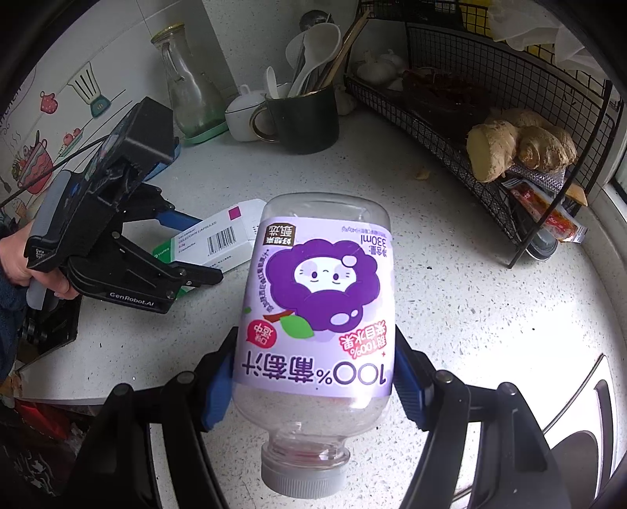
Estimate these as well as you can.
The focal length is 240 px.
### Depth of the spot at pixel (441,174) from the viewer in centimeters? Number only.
23.6

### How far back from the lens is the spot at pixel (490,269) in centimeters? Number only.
17.0

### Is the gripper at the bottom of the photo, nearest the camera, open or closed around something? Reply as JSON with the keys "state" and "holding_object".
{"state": "closed around an object", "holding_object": true}

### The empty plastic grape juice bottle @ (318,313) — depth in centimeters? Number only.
8.3

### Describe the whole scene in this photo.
A gripper holds a clear bottle with a purple cartoon grape label upside down over a speckled white kitchen counter. On the left, a hand holds another black gripper near a white and green box. Behind them are a glass carafe, a dark mug full of utensils, and a black wire rack holding ginger and other items.

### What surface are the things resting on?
A speckled white kitchen counter

